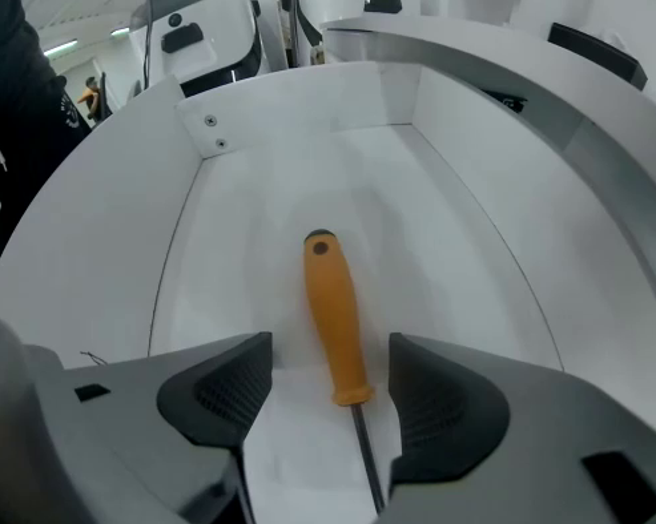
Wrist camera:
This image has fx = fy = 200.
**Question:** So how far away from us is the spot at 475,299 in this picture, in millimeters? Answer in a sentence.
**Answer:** The range from the camera to the spot at 475,299 is 116 mm.

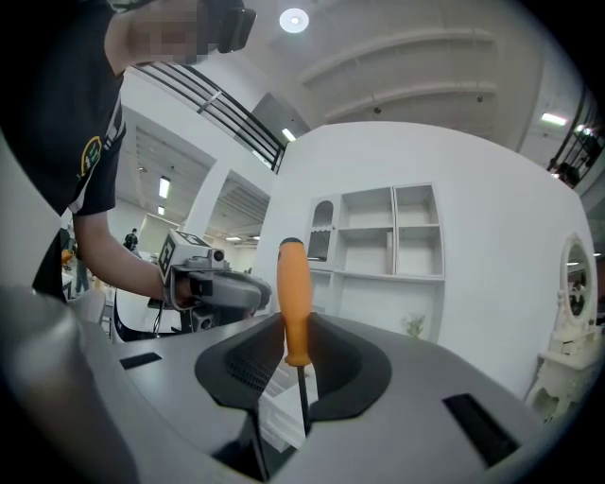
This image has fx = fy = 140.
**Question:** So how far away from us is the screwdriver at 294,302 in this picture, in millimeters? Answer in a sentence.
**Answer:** The range from the camera to the screwdriver at 294,302 is 106 mm.

